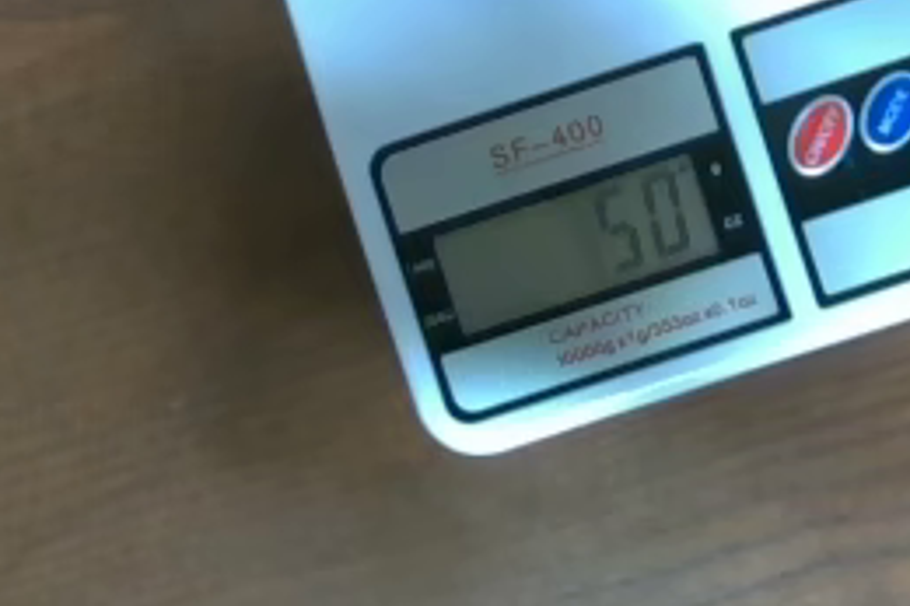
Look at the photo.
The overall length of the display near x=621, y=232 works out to 5 cm.
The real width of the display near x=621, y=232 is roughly 2 cm.
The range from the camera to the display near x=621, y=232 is 22 cm.
